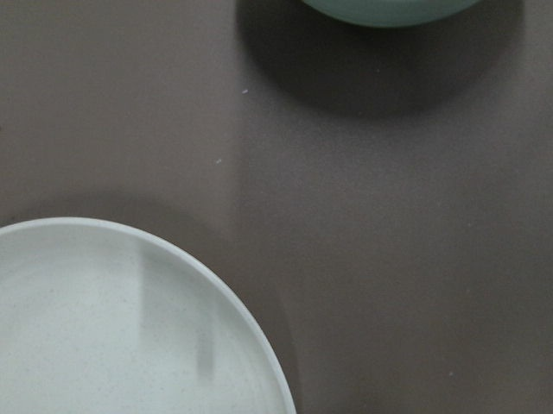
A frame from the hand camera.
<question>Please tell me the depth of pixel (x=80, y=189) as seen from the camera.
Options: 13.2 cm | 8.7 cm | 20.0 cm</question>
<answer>20.0 cm</answer>
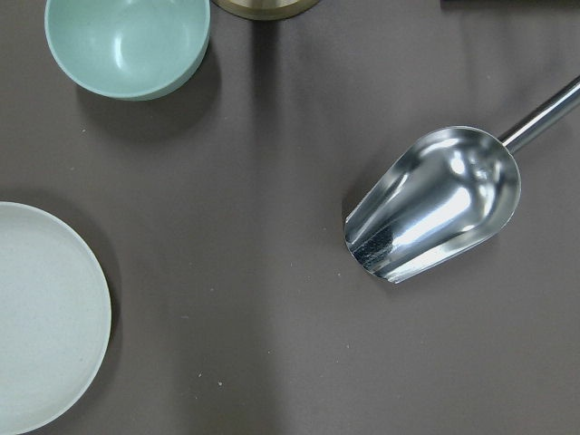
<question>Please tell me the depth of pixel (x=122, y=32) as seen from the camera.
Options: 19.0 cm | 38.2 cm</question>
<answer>38.2 cm</answer>
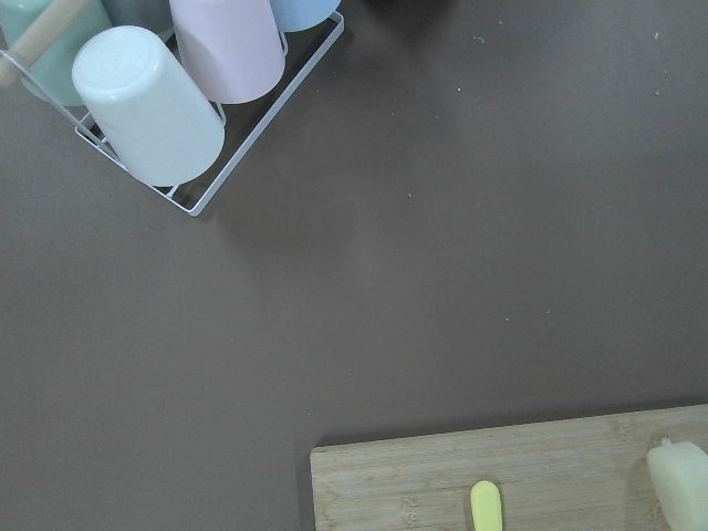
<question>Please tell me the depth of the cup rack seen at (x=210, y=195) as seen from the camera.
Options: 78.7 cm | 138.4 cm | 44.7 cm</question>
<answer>44.7 cm</answer>
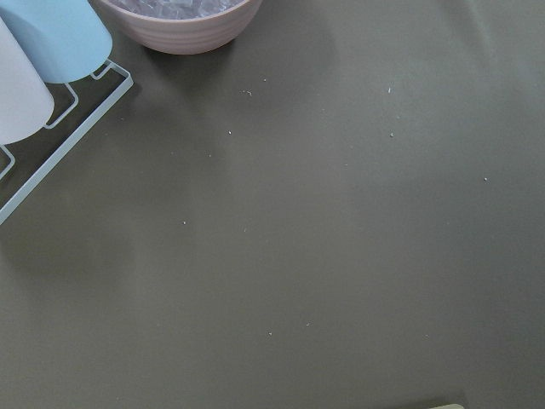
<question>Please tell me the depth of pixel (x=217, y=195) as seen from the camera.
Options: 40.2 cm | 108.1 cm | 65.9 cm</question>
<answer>40.2 cm</answer>
